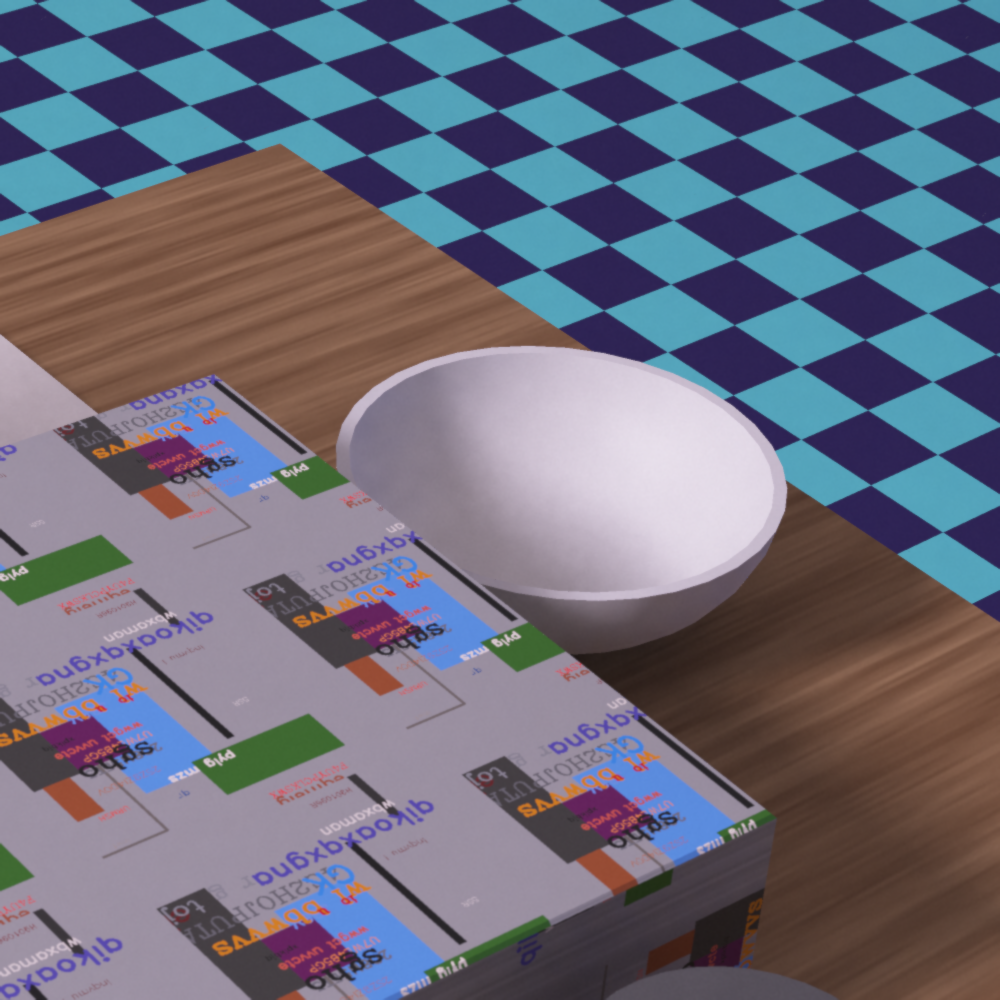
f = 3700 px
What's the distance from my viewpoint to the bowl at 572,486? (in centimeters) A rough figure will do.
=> 87
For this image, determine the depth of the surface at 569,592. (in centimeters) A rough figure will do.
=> 79
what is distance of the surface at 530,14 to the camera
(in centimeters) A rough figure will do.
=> 266
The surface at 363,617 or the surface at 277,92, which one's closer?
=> surface at 363,617
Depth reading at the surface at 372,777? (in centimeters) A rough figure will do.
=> 70
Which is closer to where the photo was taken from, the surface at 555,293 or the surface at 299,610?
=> surface at 299,610
